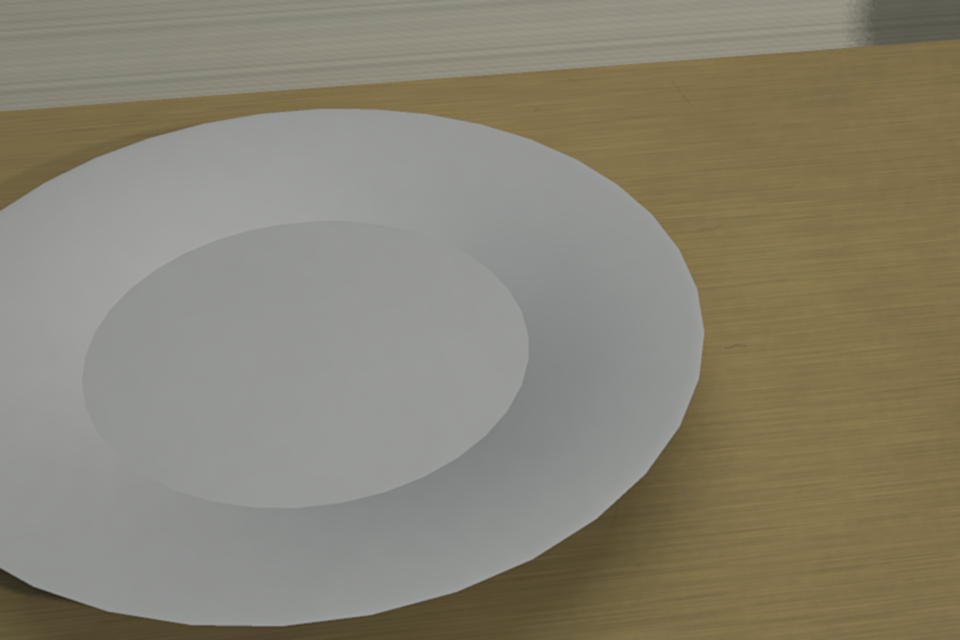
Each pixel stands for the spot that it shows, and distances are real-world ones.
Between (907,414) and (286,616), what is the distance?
15.8 cm

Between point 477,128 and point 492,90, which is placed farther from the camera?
point 492,90

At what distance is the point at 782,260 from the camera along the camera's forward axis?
370 mm

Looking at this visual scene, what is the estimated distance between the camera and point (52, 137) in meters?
0.427

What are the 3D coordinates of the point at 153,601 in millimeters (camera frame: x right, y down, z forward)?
(-63, 55, 258)

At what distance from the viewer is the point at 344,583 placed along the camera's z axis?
0.263 metres

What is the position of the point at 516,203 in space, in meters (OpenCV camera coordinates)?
(0.010, -0.033, 0.373)

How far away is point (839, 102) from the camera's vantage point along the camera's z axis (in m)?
0.438

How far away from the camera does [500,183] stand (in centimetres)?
38.0

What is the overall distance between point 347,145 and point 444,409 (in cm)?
11.1

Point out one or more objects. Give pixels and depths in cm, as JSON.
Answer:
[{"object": "plate", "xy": [326, 365], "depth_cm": 33.1}]

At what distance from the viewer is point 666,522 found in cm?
29.4

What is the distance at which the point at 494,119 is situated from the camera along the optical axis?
1.417 ft

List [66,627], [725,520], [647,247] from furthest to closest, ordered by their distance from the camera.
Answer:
1. [647,247]
2. [725,520]
3. [66,627]

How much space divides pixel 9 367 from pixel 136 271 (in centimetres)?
5.0

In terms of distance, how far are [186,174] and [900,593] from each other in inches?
8.90

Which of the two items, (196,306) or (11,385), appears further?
(196,306)

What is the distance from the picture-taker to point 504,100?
1.449 feet
